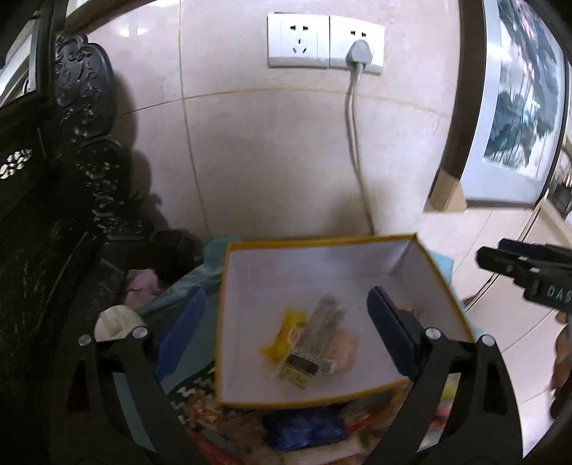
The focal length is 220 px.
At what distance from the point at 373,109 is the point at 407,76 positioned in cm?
9.0

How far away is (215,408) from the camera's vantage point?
0.216 metres

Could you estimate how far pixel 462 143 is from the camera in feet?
0.933

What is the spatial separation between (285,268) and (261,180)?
153 millimetres

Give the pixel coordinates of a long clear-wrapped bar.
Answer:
(318, 333)

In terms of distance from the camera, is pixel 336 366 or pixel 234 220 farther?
pixel 234 220

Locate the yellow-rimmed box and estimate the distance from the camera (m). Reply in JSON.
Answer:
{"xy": [443, 286], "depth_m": 0.259}

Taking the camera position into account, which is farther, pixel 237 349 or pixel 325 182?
pixel 325 182

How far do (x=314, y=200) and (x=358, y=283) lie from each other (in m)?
0.180

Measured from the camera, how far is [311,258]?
35.1 centimetres

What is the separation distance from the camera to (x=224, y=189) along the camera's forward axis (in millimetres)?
371

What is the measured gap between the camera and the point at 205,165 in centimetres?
33.7

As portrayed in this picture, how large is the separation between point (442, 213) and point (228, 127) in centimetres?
50.6

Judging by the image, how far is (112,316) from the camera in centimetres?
20.9

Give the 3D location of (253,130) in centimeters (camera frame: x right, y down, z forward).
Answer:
(-4.8, -14.7, 30.8)

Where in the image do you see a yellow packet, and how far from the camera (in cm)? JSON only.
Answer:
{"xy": [286, 333], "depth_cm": 29.1}

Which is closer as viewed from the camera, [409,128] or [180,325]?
[180,325]

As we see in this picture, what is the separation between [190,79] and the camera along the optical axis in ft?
0.796

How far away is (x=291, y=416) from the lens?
18.7 cm

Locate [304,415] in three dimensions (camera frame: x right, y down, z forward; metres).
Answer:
(0.023, 0.218, 0.185)
